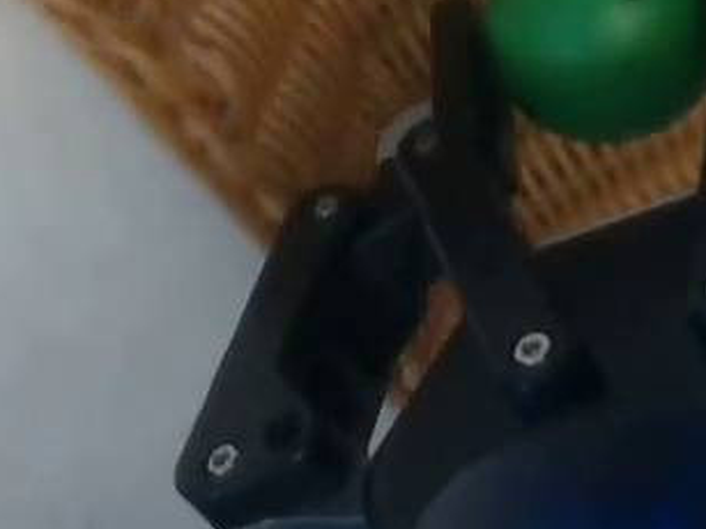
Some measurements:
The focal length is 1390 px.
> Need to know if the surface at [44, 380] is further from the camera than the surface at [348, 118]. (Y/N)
Y
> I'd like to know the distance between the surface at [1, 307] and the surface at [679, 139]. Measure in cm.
18.8cm
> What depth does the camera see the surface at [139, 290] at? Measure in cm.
39.0cm
